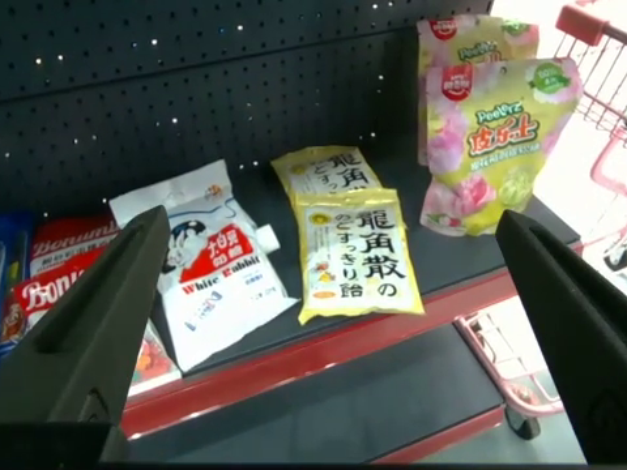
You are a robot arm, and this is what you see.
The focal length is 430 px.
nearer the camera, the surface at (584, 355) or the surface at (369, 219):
the surface at (584, 355)
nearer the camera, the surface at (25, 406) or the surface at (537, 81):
the surface at (25, 406)
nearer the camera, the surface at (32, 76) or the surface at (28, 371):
the surface at (28, 371)
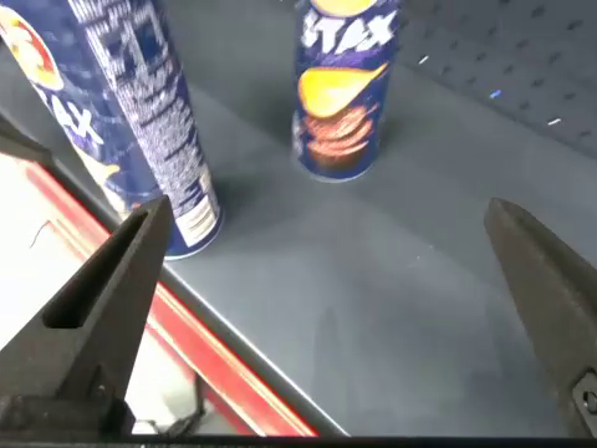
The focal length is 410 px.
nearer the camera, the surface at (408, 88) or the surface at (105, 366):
the surface at (105, 366)
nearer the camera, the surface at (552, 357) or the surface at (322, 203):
the surface at (552, 357)
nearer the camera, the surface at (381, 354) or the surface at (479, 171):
the surface at (381, 354)
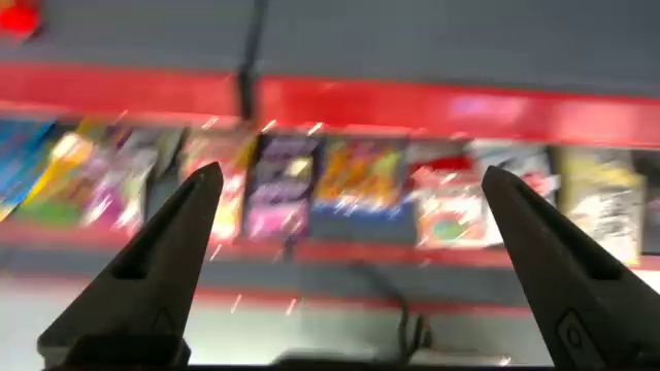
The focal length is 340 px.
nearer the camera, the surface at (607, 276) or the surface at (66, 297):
the surface at (607, 276)
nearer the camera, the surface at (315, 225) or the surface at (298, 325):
the surface at (315, 225)
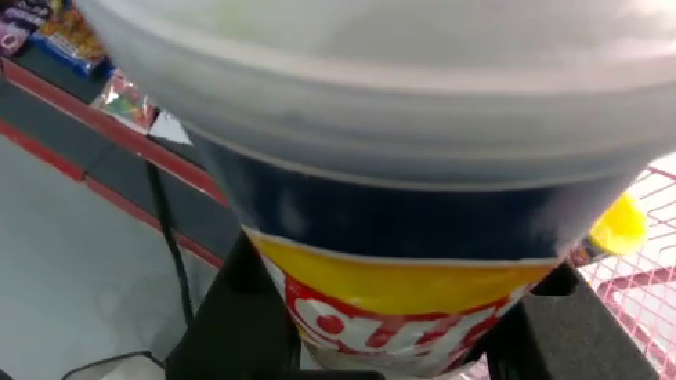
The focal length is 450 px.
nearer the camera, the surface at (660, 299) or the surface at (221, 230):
the surface at (660, 299)
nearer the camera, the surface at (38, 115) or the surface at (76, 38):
the surface at (76, 38)
